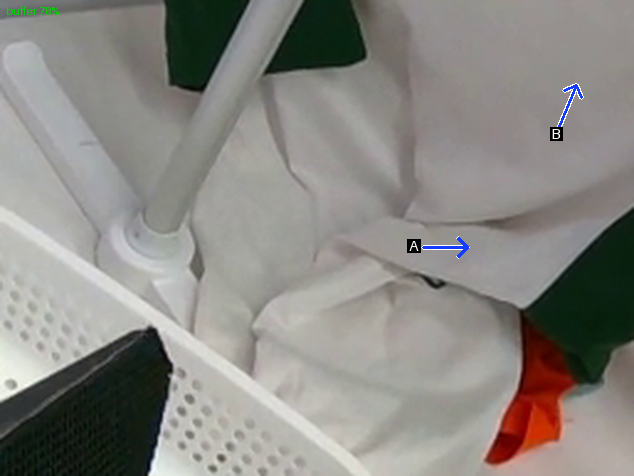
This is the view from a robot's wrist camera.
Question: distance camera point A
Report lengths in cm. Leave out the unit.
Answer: 63.3

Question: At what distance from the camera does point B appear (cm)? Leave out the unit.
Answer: 54.5

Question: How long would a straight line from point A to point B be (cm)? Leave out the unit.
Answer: 13.9

